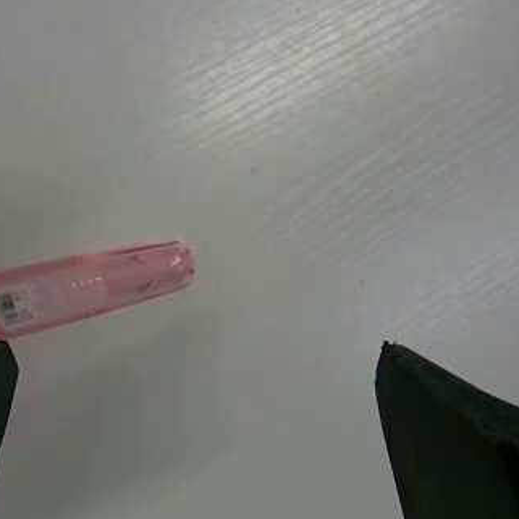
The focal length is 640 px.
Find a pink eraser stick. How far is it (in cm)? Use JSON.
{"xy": [26, 299], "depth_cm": 24.6}
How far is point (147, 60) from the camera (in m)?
0.25
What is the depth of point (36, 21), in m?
0.24
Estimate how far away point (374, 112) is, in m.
0.27
